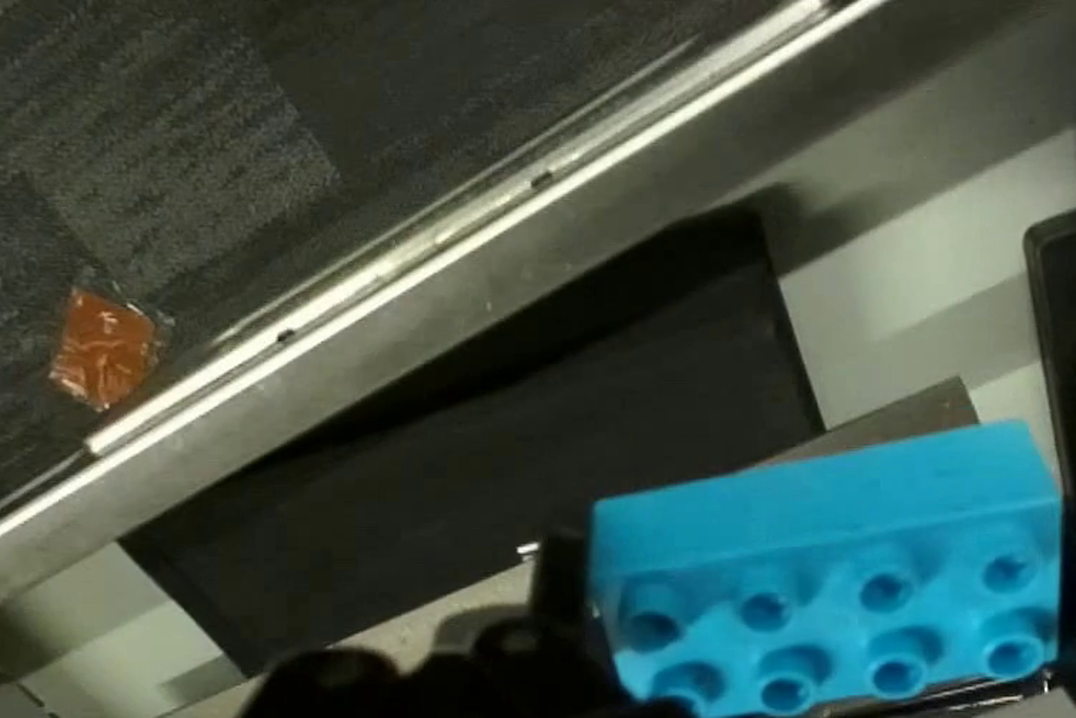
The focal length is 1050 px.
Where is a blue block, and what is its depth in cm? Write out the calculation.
Position in the image: (829, 578)
Edge pixels: (809, 462), (853, 696)
Size in pixels = sqrt((853 - 809)^2 + (696 - 462)^2) = 238 px
Actual size ≈ 3.7 cm
Distance = focal length * actual size / size in pixels = 1050 * 3.7 / 238 = 16.3 cm
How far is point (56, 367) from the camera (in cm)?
133.9
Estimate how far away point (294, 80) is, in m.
1.126
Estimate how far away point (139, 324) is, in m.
1.299
